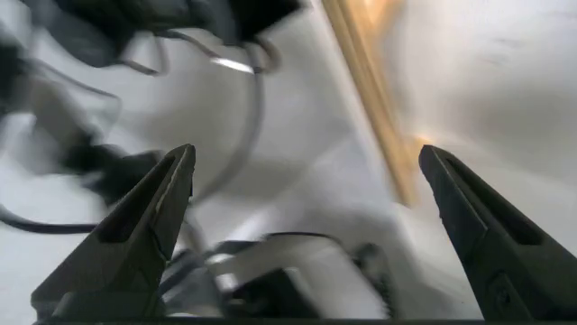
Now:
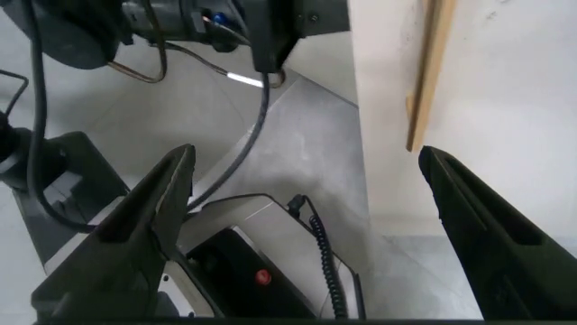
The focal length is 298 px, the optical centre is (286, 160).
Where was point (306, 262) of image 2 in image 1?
out of view
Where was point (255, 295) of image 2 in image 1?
out of view
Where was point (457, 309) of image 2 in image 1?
out of view
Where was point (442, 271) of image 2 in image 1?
out of view
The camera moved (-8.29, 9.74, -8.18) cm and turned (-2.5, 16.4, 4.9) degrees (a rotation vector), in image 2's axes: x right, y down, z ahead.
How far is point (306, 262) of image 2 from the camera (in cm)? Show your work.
Match in image 1: out of view, so can't triangulate
Estimated depth: about 61.2 cm
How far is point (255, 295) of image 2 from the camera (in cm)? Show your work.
Match in image 1: out of view, so can't triangulate
Estimated depth: about 59.6 cm
